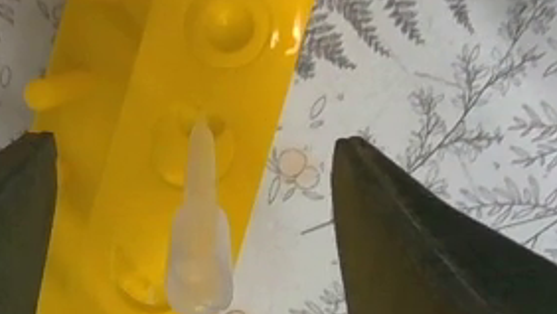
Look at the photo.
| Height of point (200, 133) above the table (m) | 0.095 |
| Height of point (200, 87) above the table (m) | 0.091 |
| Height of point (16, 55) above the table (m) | 0.000 |
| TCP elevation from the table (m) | 0.153 |
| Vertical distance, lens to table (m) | 0.302 |
